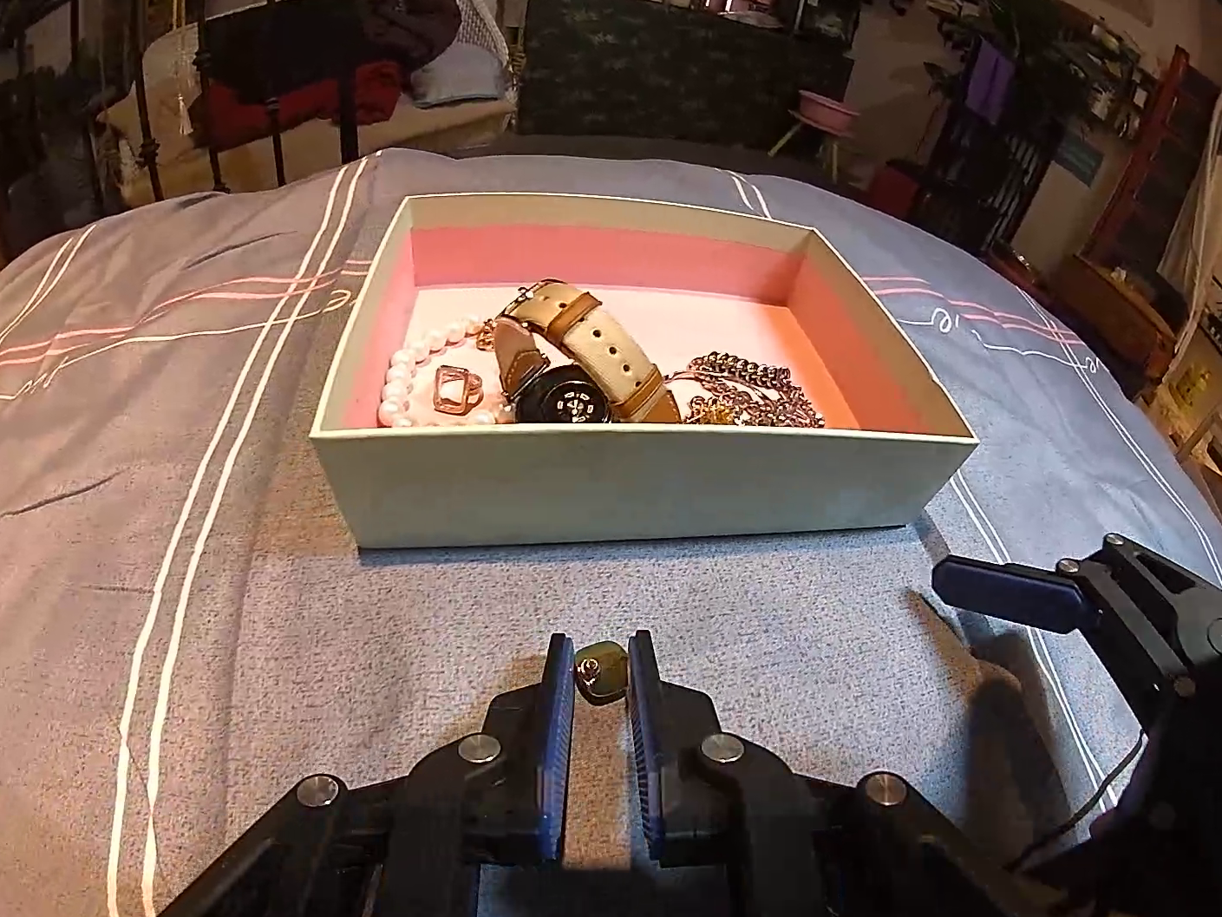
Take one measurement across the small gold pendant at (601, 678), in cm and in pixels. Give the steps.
Physical size ~ 1.6 cm
Edges: (601, 641), (601, 705)
Size in the image = 705 - 641 = 64 px
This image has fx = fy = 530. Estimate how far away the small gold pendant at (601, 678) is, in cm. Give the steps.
Distance from the camera = focal length * physical size / size in the image = 530 * 1.6 / 64 = 13.2 cm
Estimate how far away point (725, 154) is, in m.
2.13
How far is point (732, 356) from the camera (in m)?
0.22
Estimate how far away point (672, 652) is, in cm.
14.0
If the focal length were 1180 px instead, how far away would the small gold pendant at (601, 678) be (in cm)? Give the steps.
Distance from the camera = focal length * physical size / size in the image = 1180 * 1.6 / 64 = 29.5 cm
